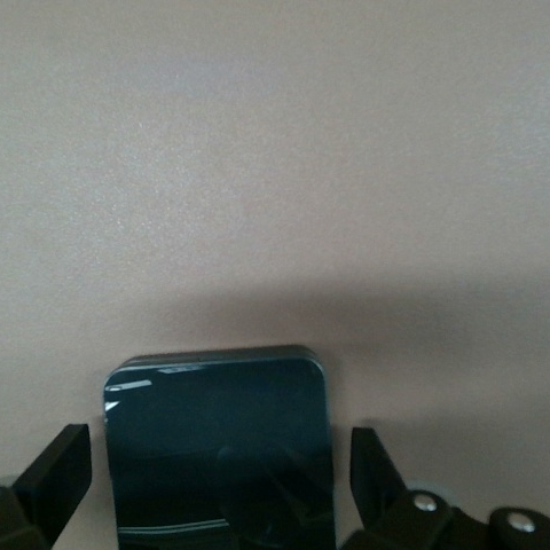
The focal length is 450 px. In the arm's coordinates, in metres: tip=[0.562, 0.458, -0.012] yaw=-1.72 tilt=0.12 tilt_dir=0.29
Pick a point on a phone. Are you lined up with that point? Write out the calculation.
Phone: pixel (215, 452)
Going straight down, the gripper lands at: (224, 438)
Gap right in the picture ≈ -0.001 m
Gap up in the picture ≈ 0.004 m
Picture right, in the arm's axes = (cos(yaw), sin(yaw)) = (cos(-1.72), sin(-1.72)) = (-0.149, -0.989)
Picture up, in the arm's axes = (-sin(yaw), cos(yaw)) = (0.989, -0.149)
Move = gap right × picture right + gap up × picture up = -0.001 × (-0.149, -0.989) + 0.004 × (0.989, -0.149) = (0.004, 0.000) m
New position = tip + move = (0.562, 0.458) + (0.004, 0.000) = (0.566, 0.458) m
Length of the move = √(0.004² + 0.000²) = 0.004 m
Lined up (within 0.02 m)? 0.004 < 0.02, so yes
